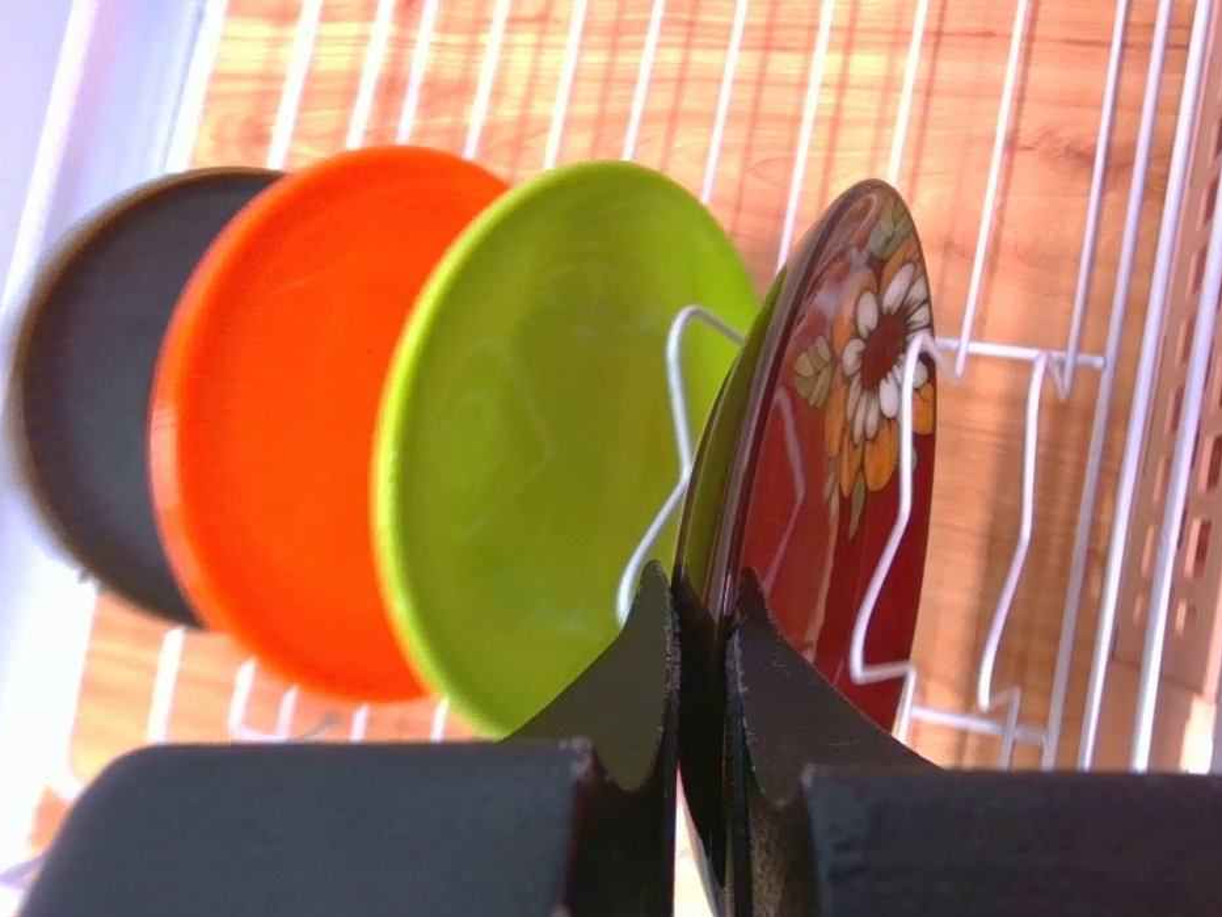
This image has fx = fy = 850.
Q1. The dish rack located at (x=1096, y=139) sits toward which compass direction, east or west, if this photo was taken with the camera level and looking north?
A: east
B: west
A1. A

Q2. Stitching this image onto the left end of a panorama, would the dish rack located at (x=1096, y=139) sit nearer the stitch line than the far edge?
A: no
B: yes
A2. B

